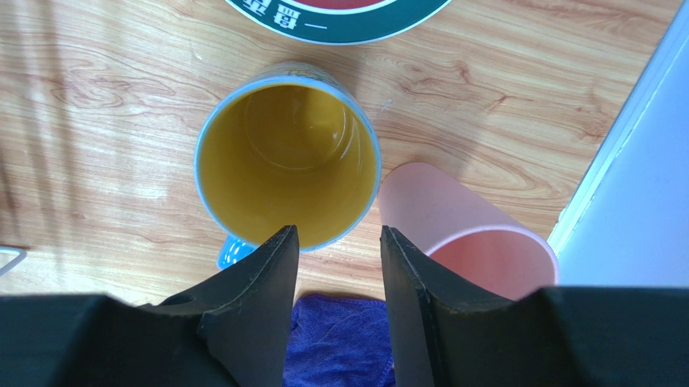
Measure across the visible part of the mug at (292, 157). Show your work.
Actual span ≈ 8.2 cm
Edges: (196, 183), (375, 135)
Span in pixels = √((375 - 196)² + (183 - 135)²) = 185 px
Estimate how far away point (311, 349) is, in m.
0.339
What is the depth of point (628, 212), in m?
0.335
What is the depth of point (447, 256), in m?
0.263
